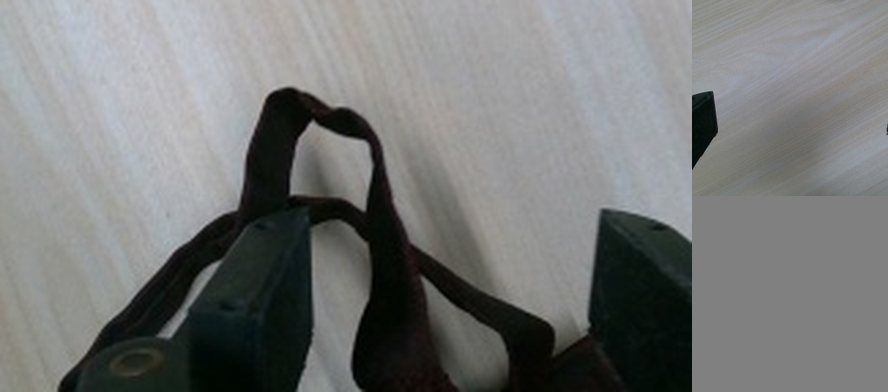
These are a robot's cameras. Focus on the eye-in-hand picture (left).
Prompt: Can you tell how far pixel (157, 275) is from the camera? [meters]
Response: approximately 0.140 meters

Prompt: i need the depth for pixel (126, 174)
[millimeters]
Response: approximately 141 millimeters

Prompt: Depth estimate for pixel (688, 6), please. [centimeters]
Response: approximately 13.4 centimeters

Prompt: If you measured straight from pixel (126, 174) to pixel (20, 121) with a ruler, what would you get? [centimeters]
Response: approximately 2.7 centimeters

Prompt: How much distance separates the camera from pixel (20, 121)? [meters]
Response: approximately 0.143 meters

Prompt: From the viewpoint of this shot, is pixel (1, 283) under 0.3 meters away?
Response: yes

